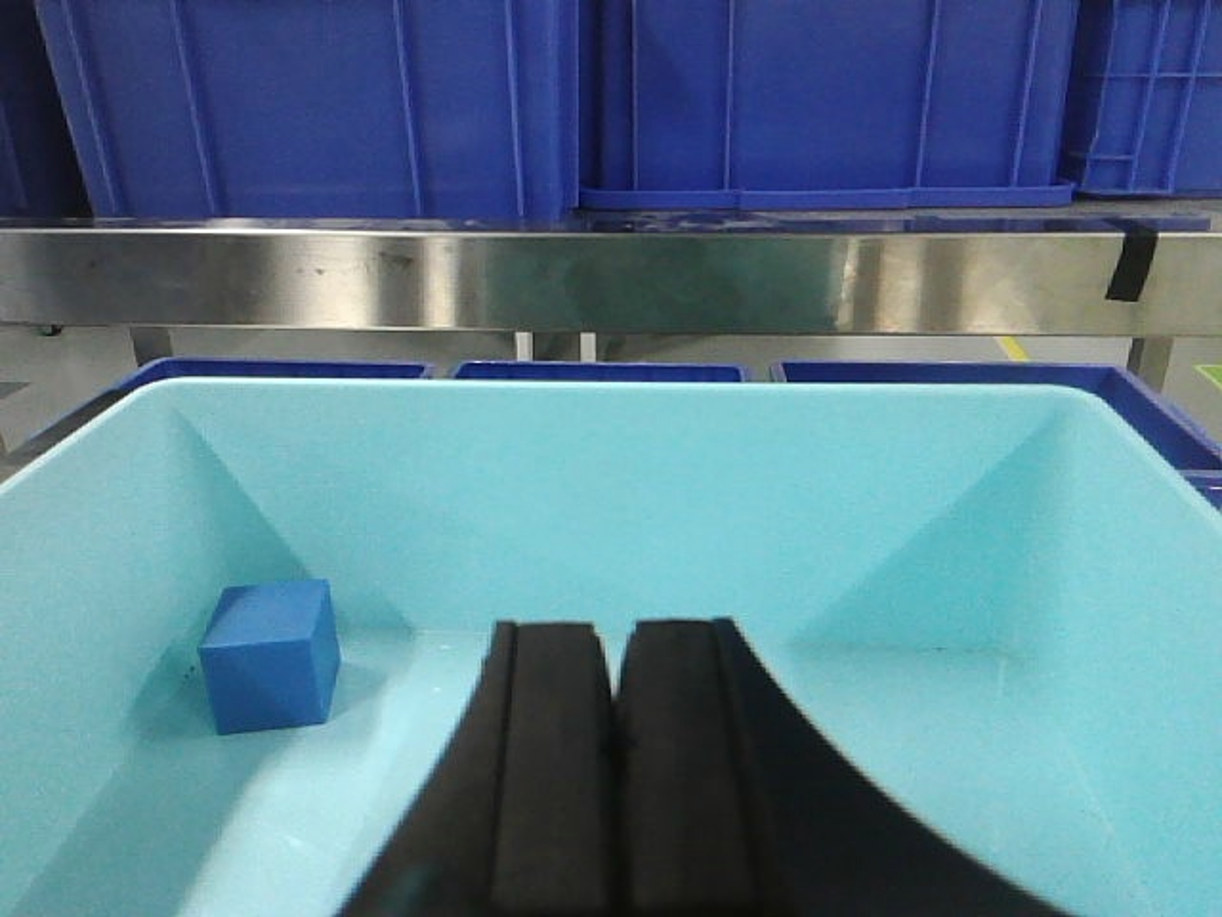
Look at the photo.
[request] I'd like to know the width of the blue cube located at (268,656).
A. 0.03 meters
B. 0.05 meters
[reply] B
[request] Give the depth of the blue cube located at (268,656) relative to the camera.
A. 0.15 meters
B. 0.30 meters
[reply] B
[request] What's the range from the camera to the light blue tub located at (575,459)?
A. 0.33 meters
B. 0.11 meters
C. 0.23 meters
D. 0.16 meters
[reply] A
